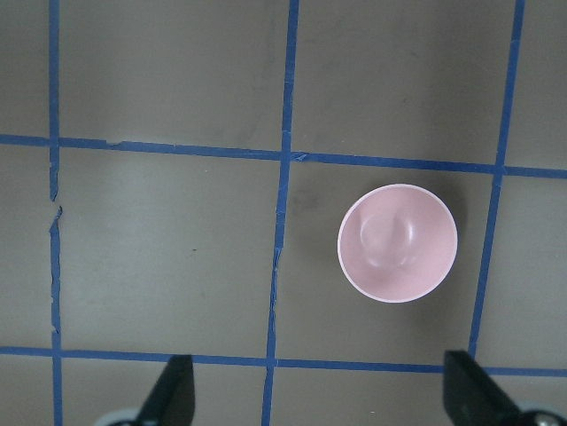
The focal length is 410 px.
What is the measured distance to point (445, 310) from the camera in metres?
0.476

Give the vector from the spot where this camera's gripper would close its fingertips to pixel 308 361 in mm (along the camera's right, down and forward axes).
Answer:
(16, 114, 319)

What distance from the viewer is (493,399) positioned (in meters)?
0.113

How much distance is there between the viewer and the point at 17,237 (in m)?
0.445

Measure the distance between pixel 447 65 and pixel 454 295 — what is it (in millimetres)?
254

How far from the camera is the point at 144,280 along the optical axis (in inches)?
17.99

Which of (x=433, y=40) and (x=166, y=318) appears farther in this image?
(x=166, y=318)

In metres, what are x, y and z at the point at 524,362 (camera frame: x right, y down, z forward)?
(0.286, 0.177, 0.489)

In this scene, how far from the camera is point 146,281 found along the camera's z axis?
457 mm

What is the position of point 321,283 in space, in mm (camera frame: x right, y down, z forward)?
(41, 78, 466)

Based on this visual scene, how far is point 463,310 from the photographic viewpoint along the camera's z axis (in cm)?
47.7

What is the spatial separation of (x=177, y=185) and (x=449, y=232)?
28.6 centimetres

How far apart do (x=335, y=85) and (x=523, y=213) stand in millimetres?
255

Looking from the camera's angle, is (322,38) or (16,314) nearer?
(322,38)

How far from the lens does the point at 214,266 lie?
457 mm

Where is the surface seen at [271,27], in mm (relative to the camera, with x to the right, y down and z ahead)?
(-13, -191, 420)

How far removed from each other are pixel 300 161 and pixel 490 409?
35.1 cm

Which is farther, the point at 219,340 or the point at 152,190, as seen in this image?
the point at 219,340

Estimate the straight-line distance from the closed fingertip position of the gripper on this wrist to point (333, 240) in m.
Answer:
0.303

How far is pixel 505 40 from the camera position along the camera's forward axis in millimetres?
430

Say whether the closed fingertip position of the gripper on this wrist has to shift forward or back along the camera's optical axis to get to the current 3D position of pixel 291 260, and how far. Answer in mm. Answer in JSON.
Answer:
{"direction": "forward", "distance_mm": 300}

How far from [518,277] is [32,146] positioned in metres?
0.555

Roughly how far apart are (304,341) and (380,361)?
0.308ft

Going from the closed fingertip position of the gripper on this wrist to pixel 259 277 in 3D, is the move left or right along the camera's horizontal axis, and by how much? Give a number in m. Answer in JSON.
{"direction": "left", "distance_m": 0.041}

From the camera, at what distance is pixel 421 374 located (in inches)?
19.19
